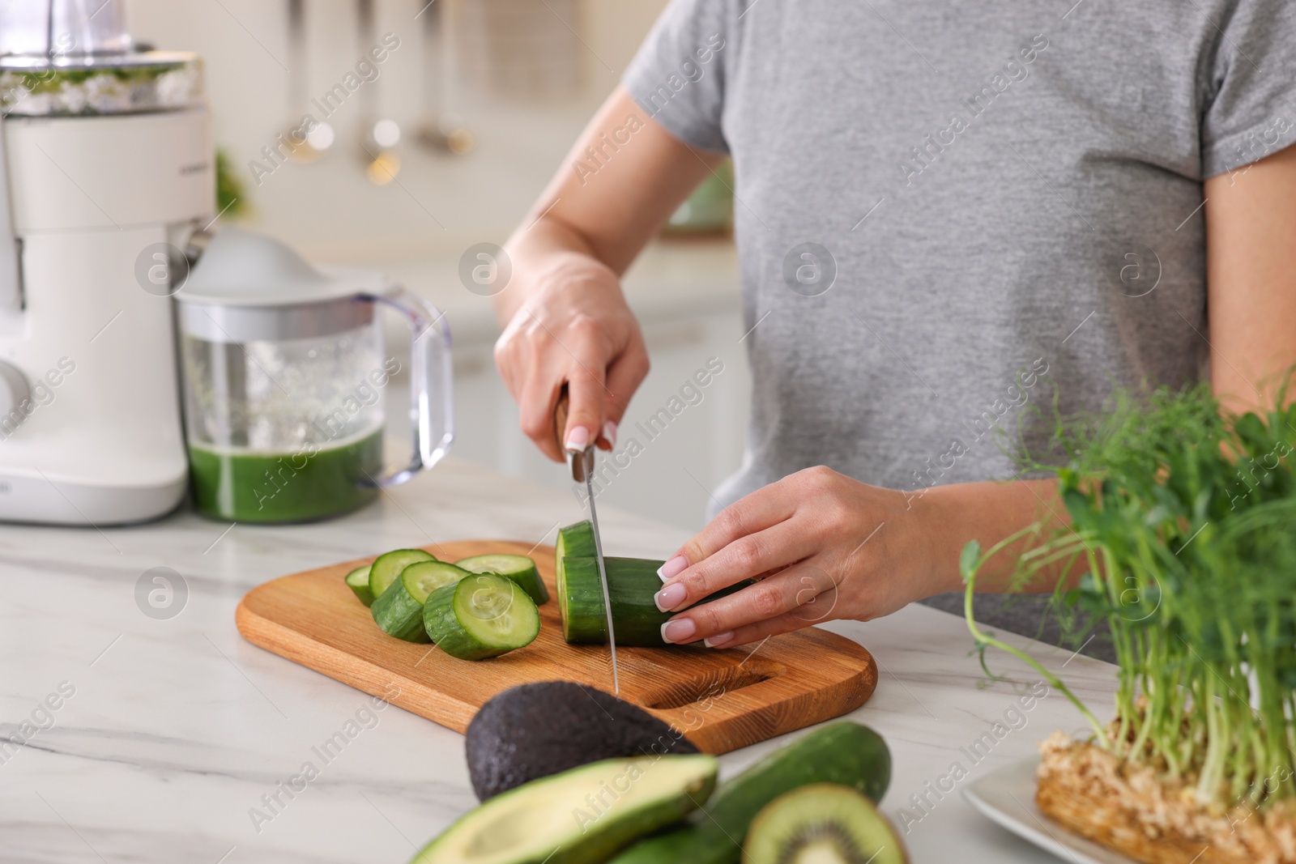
**Question:** How wide should I open the fingers to get around the cucumber at pixel x=624, y=602?
**Answer:** approximately 4.4cm

**Question:** Hey, how wide's the glass pitcher at pixel x=300, y=384?
**Answer:** approximately 18.0cm

**Question:** whats closer to the camera the dark avocado at pixel x=559, y=734 or the wooden cutting board at pixel x=645, y=675
**Answer:** the dark avocado

**Question:** Estimate how far from the lens the glass pitcher at pixel x=300, y=384 is.
**Answer:** approximately 122.6cm

